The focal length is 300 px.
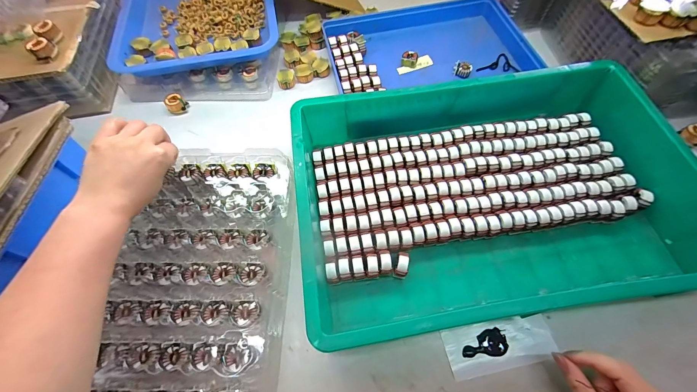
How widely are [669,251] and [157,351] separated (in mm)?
574

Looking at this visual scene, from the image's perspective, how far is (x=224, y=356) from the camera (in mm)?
292

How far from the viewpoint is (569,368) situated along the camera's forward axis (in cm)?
26.9

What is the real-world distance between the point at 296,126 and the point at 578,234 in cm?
37.1

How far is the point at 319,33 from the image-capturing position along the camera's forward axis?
0.525 m

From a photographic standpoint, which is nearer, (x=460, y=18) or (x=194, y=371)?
(x=194, y=371)

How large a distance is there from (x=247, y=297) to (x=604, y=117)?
0.509m

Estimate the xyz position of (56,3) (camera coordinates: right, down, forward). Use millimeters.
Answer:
(-476, -315, 486)

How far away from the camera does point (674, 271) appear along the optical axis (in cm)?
34.1

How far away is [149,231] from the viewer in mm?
358

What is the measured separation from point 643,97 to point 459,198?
25.6 centimetres

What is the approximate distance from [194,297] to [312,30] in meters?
0.460

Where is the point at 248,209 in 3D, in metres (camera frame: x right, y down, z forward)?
(-0.122, 0.016, 0.366)

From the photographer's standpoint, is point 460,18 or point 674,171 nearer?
point 674,171

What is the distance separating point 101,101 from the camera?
489mm

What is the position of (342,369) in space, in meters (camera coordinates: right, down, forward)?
(-0.007, 0.182, 0.313)

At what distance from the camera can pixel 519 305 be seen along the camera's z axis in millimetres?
264

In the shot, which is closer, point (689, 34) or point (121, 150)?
point (121, 150)

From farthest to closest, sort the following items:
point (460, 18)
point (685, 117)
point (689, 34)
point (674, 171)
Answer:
point (460, 18) → point (685, 117) → point (689, 34) → point (674, 171)

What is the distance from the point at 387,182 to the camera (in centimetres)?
38.3

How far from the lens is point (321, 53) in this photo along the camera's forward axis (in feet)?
1.686

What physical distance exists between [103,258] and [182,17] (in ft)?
1.568

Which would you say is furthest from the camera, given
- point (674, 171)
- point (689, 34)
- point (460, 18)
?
point (460, 18)
